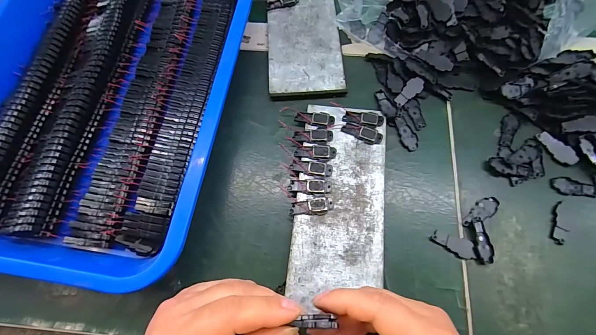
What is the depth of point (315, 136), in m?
0.29
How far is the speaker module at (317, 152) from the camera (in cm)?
29.1
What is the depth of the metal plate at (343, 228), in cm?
27.8
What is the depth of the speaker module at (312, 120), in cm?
30.7
